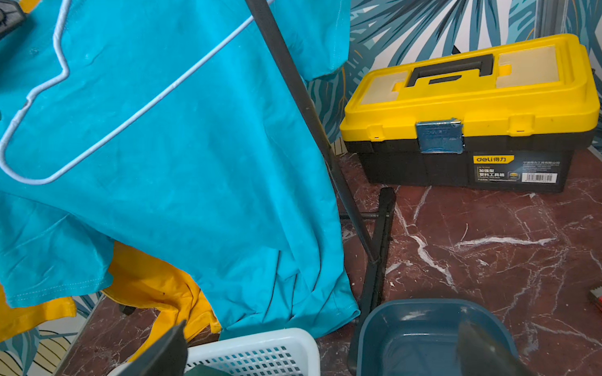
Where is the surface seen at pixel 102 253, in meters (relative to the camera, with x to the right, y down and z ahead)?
(-0.279, 0.086, 0.410)

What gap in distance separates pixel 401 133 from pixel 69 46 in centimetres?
43.1

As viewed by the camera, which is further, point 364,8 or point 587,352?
point 364,8

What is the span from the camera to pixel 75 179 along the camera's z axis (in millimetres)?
347

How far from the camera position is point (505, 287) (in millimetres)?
357

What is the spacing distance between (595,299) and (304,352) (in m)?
0.346

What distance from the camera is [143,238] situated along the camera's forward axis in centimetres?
41.8

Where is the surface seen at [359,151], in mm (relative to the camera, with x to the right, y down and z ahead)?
(114, -67, 521)

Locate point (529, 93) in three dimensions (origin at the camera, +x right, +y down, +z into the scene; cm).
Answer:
(29.5, -11.4, 32.7)

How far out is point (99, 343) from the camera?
2.138 feet

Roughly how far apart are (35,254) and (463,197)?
634 mm

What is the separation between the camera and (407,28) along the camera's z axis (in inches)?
21.53

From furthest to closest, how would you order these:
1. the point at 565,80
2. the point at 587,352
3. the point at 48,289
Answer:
the point at 48,289 → the point at 565,80 → the point at 587,352

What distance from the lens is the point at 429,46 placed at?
0.561 m

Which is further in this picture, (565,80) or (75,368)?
(75,368)

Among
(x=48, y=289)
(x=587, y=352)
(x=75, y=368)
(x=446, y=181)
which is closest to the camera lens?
(x=587, y=352)

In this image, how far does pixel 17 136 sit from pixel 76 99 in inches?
2.87

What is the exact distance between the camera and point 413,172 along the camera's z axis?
0.506 metres

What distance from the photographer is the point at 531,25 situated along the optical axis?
50.8cm

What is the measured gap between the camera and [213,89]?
33.5 cm

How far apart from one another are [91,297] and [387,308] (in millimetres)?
844

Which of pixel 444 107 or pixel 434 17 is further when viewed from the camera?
pixel 434 17

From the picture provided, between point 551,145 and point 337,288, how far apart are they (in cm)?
36.0
